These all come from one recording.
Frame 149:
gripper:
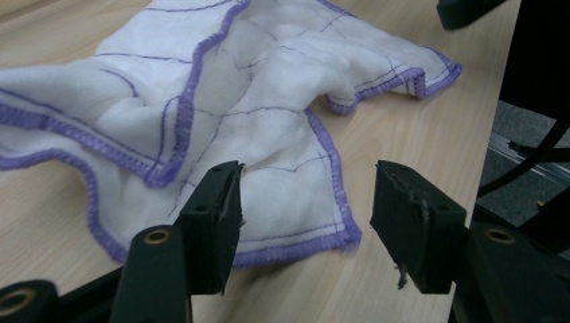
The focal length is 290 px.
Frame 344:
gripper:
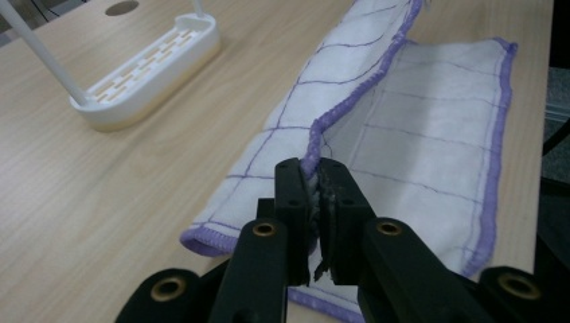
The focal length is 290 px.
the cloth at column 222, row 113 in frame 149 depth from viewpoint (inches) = 6
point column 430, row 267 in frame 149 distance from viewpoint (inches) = 3
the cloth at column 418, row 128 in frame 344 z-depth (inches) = 9
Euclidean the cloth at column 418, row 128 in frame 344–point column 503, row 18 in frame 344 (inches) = 7
